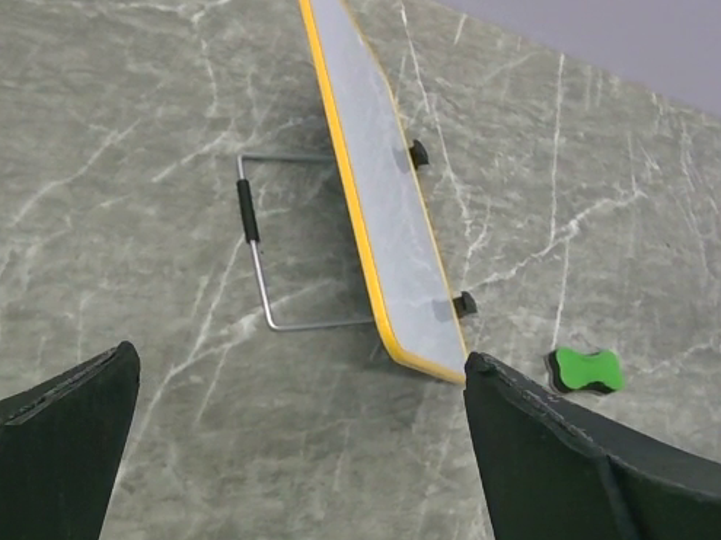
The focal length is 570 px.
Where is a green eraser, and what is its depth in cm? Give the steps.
Location: (595, 371)
Edges: (584, 388), (586, 353)
Span in the image = sqrt((586 - 584)^2 + (388 - 353)^2) = 35 px
Physical span: about 3.2 cm
Distance = focal length * physical span / span in the image = 570 * 3.2 / 35 = 52.1 cm
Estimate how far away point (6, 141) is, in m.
0.396
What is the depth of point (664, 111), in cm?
77.0
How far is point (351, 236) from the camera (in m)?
0.480
